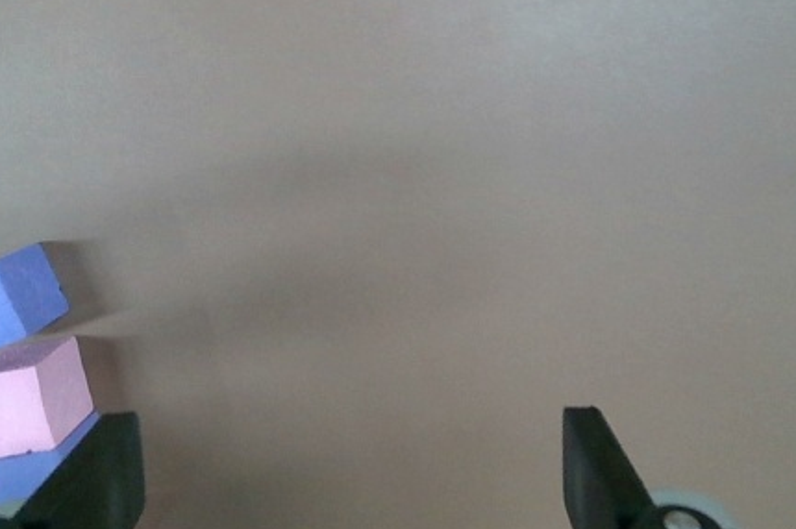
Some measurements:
From the jaws, how far left or right is the pink block near 24,396, in metres?
Left by 0.247 metres

What's the approach distance from the fingertips to the pink block near 24,396, in metres?
Approximately 0.315 metres

